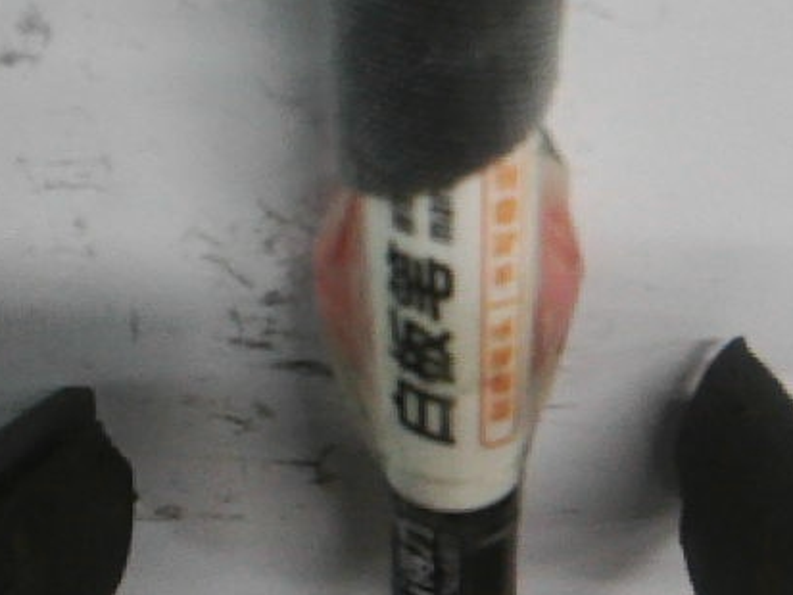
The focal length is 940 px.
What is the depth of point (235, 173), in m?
0.106
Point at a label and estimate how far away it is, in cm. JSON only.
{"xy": [452, 557], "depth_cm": 10.0}
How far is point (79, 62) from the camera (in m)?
0.100
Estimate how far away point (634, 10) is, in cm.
9.7
